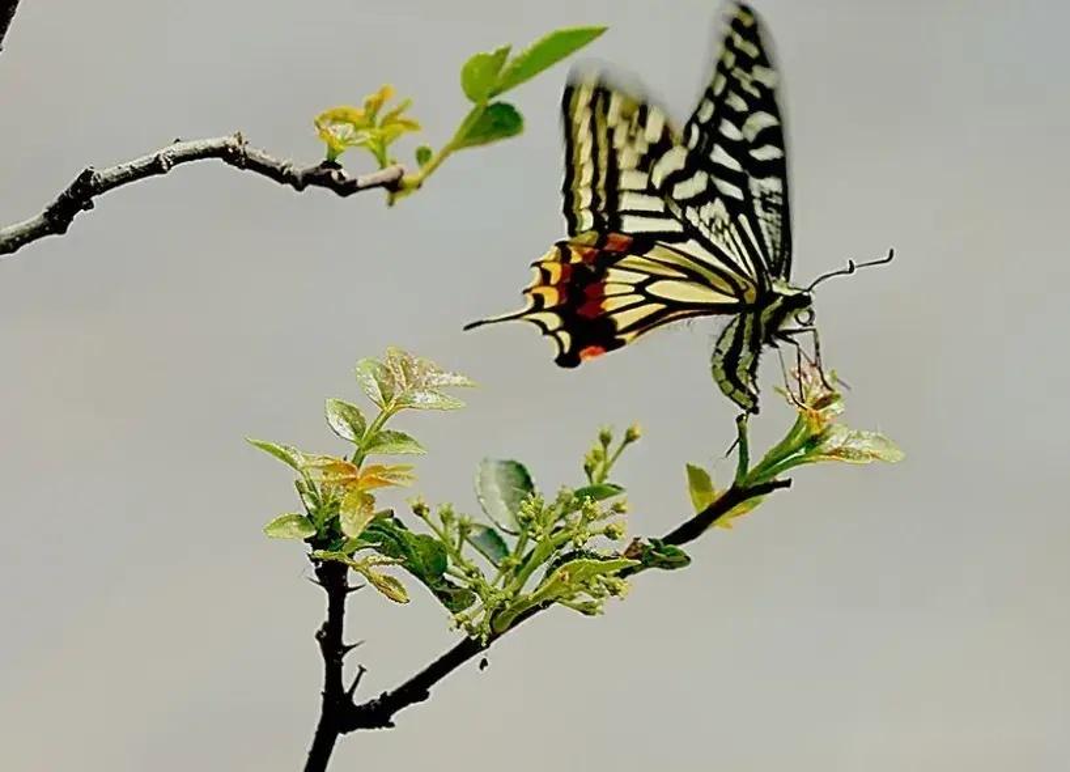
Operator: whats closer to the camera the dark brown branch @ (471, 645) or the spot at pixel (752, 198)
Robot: The dark brown branch @ (471, 645)
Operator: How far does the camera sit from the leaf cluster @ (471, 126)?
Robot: 0.352 m
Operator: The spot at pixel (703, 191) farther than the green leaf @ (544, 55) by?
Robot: 0.071 m
